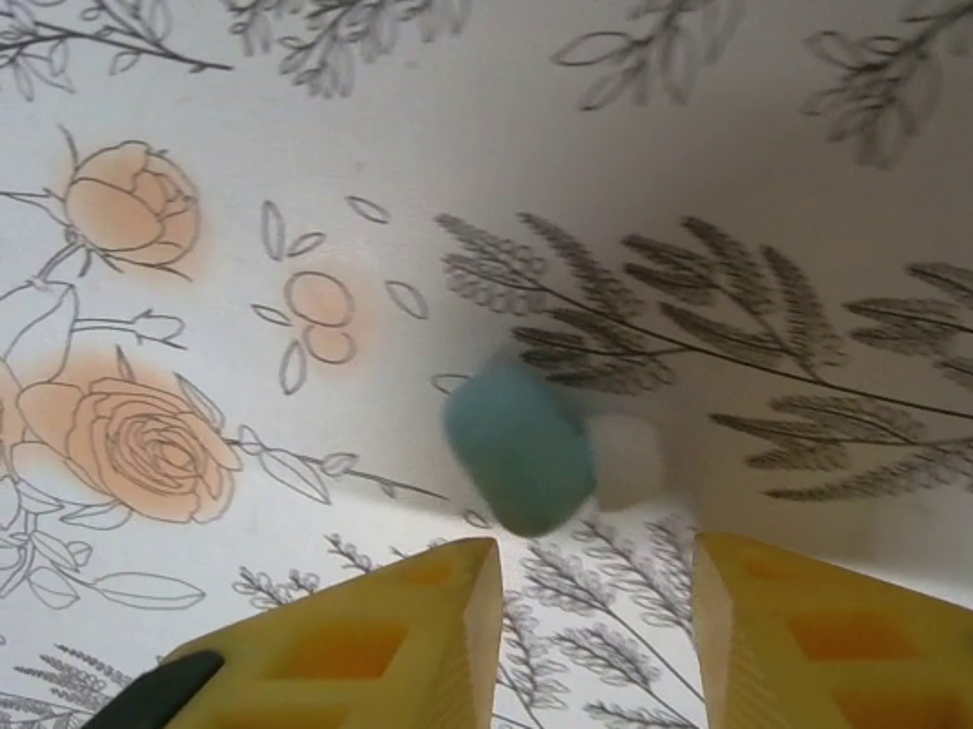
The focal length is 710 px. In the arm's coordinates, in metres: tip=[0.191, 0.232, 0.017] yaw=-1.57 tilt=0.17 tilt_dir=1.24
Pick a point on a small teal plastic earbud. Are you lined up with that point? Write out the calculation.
Small teal plastic earbud: at (520, 449)
Where the gripper would land: (605, 527)
Offset right in the picture ≈ -0.010 m
Offset up in the picture ≈ 0.016 m
Picture right, in the arm's axes = (cos(yaw), sin(yaw)) = (cos(-1.57), sin(-1.57)) = (0.001, -1.000)
Picture up, in the arm's axes = (-sin(yaw), cos(yaw)) = (1.000, 0.001)
Move = offset right × picture right + offset up × picture up = -0.010 × (0.001, -1.000) + 0.016 × (1.000, 0.001) = (0.016, 0.010) m
Goal = tip + move = (0.191, 0.232) + (0.016, 0.010) = (0.207, 0.242) m
Distance to move = √(0.016² + 0.010²) = 0.019 m
Lined up (within 0.02 m)? 0.019 < 0.02, so yes
